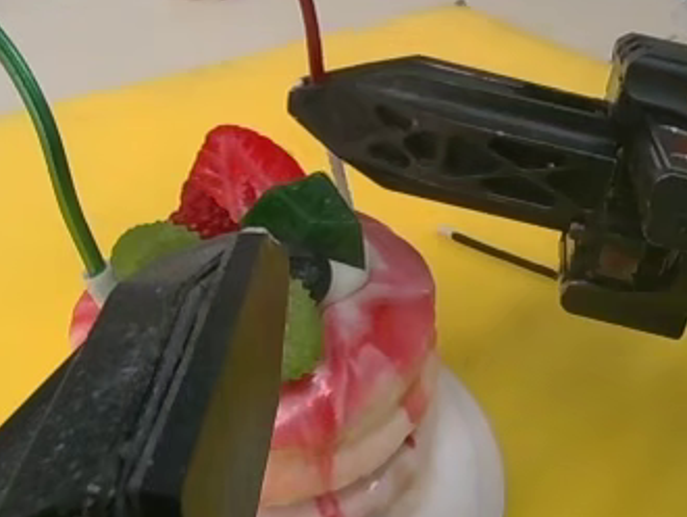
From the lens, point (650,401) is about 248 mm away.
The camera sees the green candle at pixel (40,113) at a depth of 147 mm.
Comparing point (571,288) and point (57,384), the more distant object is point (571,288).
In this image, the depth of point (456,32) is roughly 515 mm.
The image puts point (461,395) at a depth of 235 mm.
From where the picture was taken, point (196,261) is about 85 mm away.
